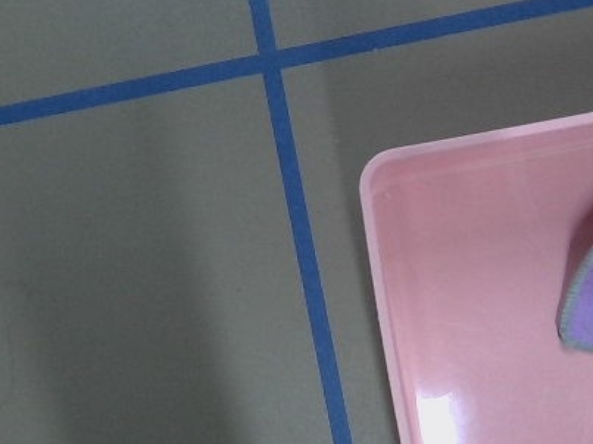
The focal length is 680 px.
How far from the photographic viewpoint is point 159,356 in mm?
374

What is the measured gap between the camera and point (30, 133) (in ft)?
1.226

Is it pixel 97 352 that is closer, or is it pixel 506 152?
pixel 506 152

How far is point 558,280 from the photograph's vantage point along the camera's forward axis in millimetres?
367

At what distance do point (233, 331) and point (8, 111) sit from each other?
0.172m

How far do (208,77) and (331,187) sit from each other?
0.090m

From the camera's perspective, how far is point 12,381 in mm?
377

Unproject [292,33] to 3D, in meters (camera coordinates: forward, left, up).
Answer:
(0.369, 0.002, 0.102)

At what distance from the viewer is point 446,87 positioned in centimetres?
36.7

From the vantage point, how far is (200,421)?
1.227 feet

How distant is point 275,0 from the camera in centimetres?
36.9

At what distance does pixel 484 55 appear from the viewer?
1.201 feet

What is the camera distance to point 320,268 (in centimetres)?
37.1

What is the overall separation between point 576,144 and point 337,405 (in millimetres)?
191

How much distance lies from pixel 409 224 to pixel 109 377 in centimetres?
18.5

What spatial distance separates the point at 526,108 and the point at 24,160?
0.898 ft

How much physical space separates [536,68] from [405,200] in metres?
0.100

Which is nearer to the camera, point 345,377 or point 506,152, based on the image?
point 506,152

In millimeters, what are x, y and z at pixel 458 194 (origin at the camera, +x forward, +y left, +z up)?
(366, -87, 15)

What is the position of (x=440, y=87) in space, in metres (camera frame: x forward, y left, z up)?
(0.367, -0.078, 0.073)
